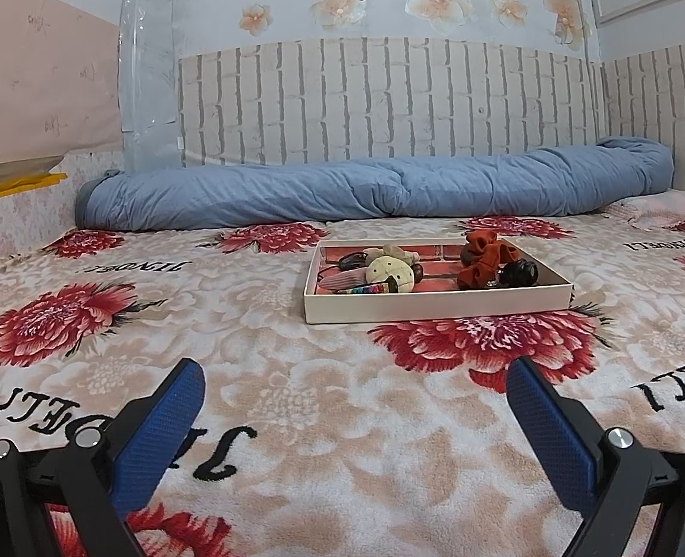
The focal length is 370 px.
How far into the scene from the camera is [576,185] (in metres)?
0.900

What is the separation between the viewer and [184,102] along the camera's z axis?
4.051 feet

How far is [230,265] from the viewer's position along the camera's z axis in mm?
626

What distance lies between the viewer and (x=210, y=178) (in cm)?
97.7

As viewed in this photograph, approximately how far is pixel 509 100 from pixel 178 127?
1327 mm

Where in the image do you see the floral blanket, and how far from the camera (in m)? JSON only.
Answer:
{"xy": [354, 445], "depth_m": 0.233}

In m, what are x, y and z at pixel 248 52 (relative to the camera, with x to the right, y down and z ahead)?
(-0.365, -0.855, 1.179)

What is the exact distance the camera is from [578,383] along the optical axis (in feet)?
0.877

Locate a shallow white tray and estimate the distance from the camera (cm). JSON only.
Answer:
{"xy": [437, 306], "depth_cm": 40.1}

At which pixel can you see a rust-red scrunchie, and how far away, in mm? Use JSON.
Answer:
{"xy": [487, 260], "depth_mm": 442}

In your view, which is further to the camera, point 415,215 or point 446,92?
point 446,92

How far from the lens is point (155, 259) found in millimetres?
686

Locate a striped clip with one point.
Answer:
[371, 290]

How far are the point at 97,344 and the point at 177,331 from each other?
3.97 inches

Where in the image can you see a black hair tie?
(520,274)

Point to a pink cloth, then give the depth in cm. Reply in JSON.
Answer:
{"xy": [663, 207], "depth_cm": 78.9}

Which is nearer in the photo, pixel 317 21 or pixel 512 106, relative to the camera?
pixel 317 21

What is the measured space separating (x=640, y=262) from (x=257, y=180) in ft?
3.084

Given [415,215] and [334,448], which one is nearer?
[334,448]

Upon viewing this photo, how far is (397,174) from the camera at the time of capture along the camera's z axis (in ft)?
3.229

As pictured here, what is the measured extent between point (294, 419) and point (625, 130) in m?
1.669

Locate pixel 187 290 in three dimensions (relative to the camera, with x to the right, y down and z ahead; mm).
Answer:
(-229, 20, 512)

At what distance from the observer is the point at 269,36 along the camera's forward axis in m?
1.160
